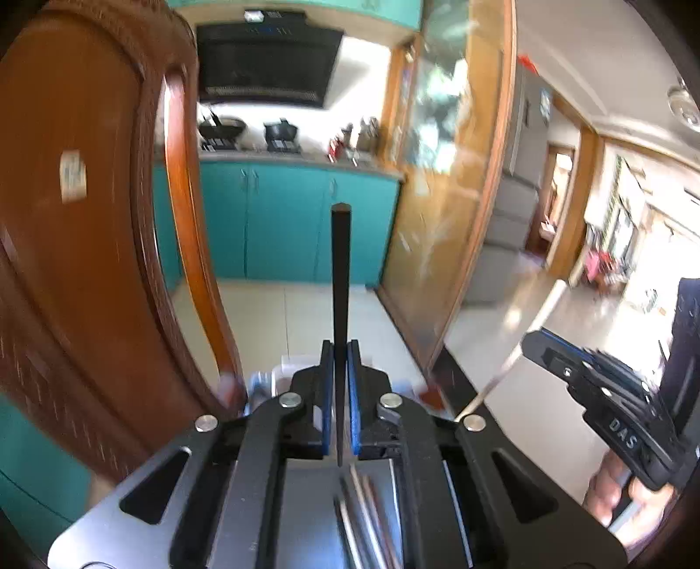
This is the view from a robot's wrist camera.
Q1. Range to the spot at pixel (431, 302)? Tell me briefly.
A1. Roughly 1.169 meters.

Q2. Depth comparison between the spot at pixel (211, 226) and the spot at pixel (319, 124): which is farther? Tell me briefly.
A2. Looks like the spot at pixel (319, 124).

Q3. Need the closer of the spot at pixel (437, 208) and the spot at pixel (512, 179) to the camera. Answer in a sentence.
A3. The closer one is the spot at pixel (437, 208).

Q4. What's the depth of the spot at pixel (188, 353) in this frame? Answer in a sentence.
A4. It's roughly 0.232 meters from the lens.

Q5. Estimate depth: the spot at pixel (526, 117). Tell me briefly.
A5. Roughly 1.171 meters from the viewpoint.

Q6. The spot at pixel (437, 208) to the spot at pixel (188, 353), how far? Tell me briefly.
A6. 1.164 meters

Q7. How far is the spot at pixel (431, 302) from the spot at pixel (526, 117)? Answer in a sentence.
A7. I'd say 1.398 meters.

